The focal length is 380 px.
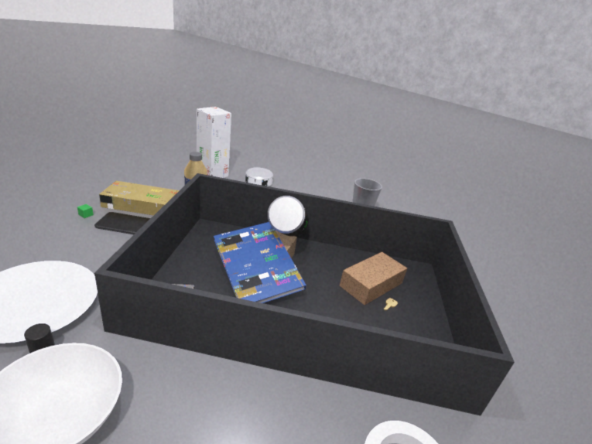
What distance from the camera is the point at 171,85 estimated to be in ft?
7.117

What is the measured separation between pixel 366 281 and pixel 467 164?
3.707ft

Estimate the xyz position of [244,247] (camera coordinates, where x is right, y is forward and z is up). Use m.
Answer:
(-0.104, 0.764, -0.051)

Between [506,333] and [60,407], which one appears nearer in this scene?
[60,407]

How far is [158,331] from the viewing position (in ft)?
1.917

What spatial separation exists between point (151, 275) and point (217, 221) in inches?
10.05

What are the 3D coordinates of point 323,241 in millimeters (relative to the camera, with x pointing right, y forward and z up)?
(68, 917, -48)

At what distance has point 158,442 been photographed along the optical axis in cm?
46.9

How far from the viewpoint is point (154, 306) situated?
55.9 centimetres

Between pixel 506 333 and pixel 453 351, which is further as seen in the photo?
pixel 506 333

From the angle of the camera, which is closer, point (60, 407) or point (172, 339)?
point (60, 407)

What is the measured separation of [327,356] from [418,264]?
429mm

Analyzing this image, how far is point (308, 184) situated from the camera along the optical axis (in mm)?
1216

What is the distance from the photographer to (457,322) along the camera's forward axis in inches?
27.07

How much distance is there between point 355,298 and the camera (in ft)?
2.473

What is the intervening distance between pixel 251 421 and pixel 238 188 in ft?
1.695

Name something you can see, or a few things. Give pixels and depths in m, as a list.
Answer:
- phone (121, 223): 0.865 m
- can (259, 176): 1.131 m
- bowl (49, 401): 0.491 m
- cup (365, 193): 0.993 m

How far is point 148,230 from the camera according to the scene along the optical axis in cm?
67.1
